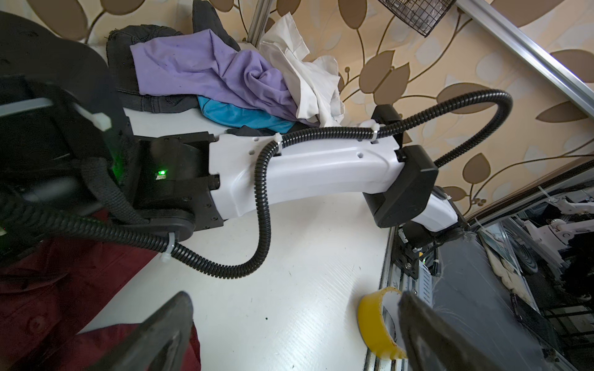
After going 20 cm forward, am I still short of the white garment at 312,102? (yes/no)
yes

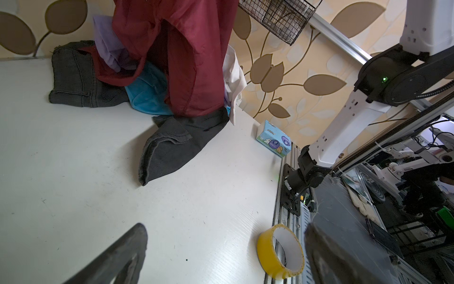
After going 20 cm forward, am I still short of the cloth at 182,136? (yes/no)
yes

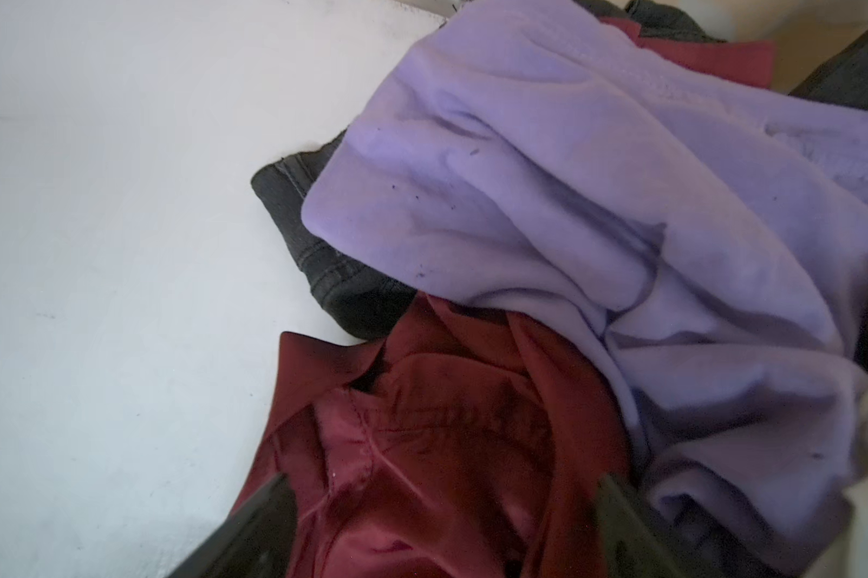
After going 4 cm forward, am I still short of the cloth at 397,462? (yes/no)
no

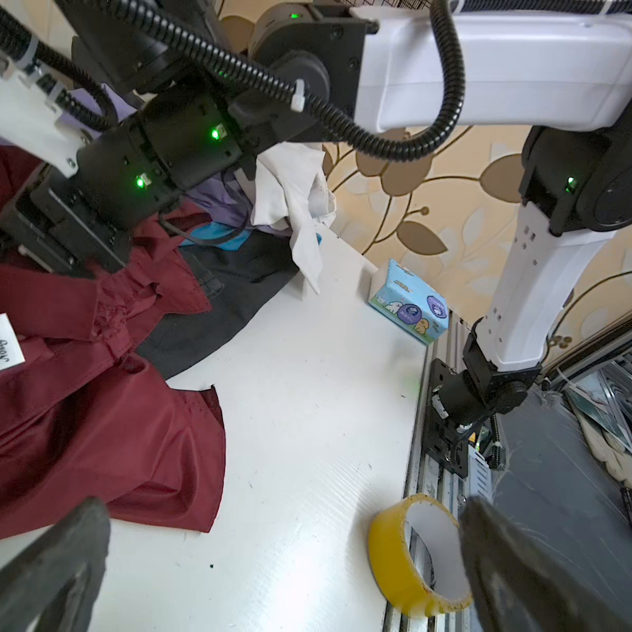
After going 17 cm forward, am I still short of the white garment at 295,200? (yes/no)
yes

